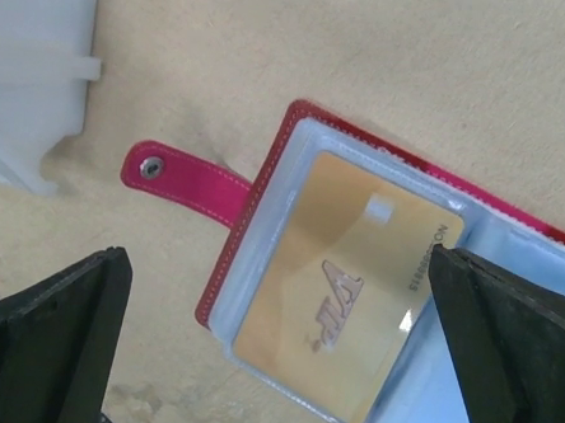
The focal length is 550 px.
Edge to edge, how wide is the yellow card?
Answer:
53 mm
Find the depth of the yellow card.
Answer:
192 mm
